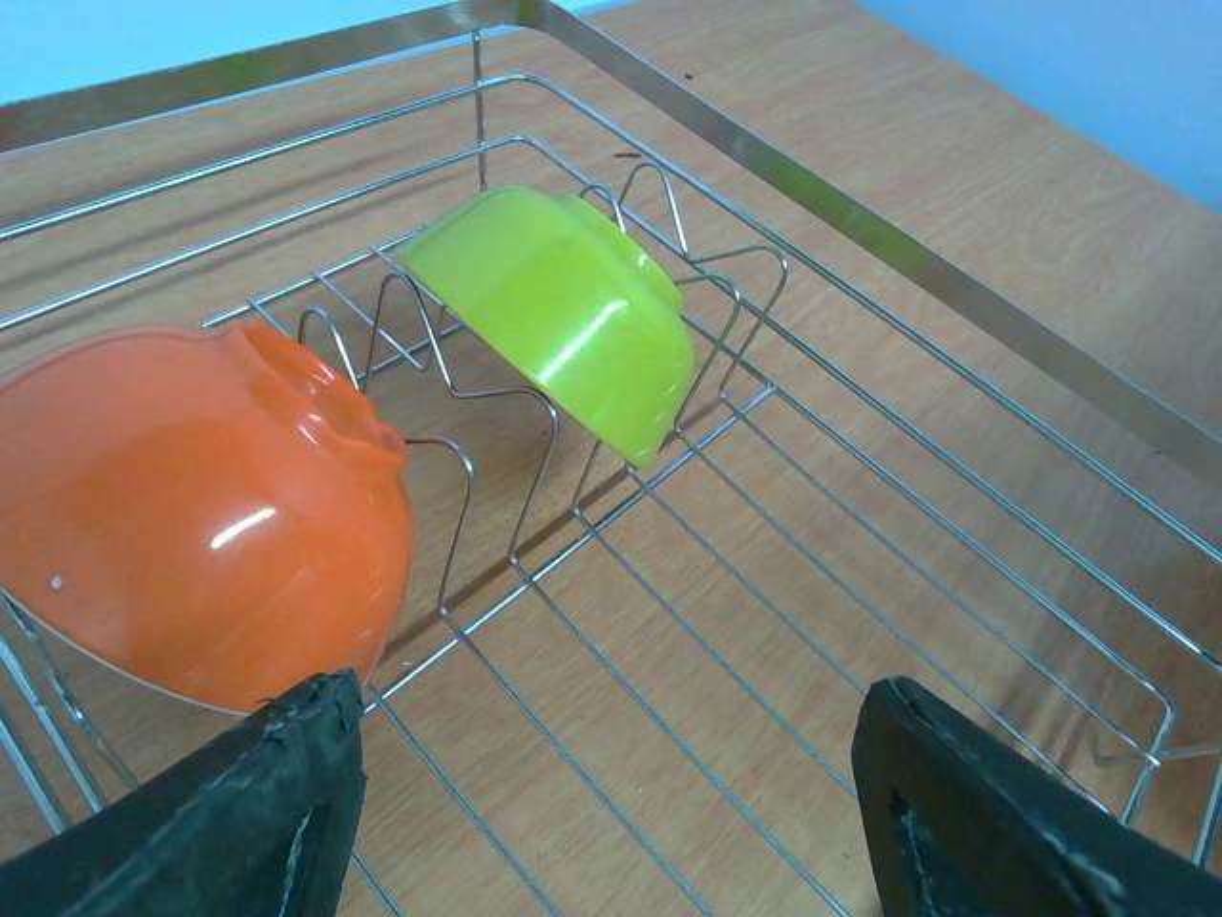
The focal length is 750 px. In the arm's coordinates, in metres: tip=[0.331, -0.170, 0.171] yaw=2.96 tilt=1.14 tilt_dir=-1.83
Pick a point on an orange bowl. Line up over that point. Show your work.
Orange bowl: pixel (205, 516)
Going straight down, the gripper lands at: (512, 901)
Gap right in the picture ≈ -0.080 m
Gap up in the picture ≈ 0.053 m
Picture right, in the arm's axes = (cos(yaw), sin(yaw)) = (cos(2.96), sin(2.96)) = (-0.984, 0.181)
Picture up, in the arm's axes = (-sin(yaw), cos(yaw)) = (-0.181, -0.984)
Move = gap right × picture right + gap up × picture up = -0.080 × (-0.984, 0.181) + 0.053 × (-0.181, -0.984) = (0.069, -0.067) m
New position = tip + move = (0.331, -0.170) + (0.069, -0.067) = (0.400, -0.237) m
Distance to move = √(0.069² + (-0.067)²) = 0.096 m
Lined up before the move (within 0.02 m)? 0.096 ≥ 0.02, so no
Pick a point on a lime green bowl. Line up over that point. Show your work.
Lime green bowl: pixel (537, 272)
Going straight down, the gripper lands at: (512, 901)
Gap right in the picture ≈ -0.016 m (measured parallel to the ground, though from here the point appears right of the landing spot)
Gap up in the picture ≈ 0.143 m
Picture right, in the arm's axes = (cos(yaw), sin(yaw)) = (cos(2.96), sin(2.96)) = (-0.984, 0.181)
Picture up, in the arm's axes = (-sin(yaw), cos(yaw)) = (-0.181, -0.984)
Move = gap right × picture right + gap up × picture up = -0.016 × (-0.984, 0.181) + 0.143 × (-0.181, -0.984) = (-0.010, -0.144) m
New position = tip + move = (0.331, -0.170) + (-0.010, -0.144) = (0.321, -0.314) m
Distance to move = √((-0.010)² + (-0.144)²) = 0.144 m
Lined up before the move (within 0.02 m)? 0.144 ≥ 0.02, so no
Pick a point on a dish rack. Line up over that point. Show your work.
Dish rack: pixel (669, 635)
Going straight down, the gripper lands at: (512, 901)
Gap right in the picture ≈ 0.050 m
Gap up in the picture ≈ 0.089 m
Picture right, in the arm's axes = (cos(yaw), sin(yaw)) = (cos(2.96), sin(2.96)) = (-0.984, 0.181)
Picture up, in the arm's axes = (-sin(yaw), cos(yaw)) = (-0.181, -0.984)
Move = gap right × picture right + gap up × picture up = 0.050 × (-0.984, 0.181) + 0.089 × (-0.181, -0.984) = (-0.065, -0.079) m
New position = tip + move = (0.331, -0.170) + (-0.065, -0.079) = (0.266, -0.249) m
Distance to move = √((-0.065)² + (-0.079)²) = 0.102 m
Lined up before the move (within 0.02 m)? 0.102 ≥ 0.02, so no
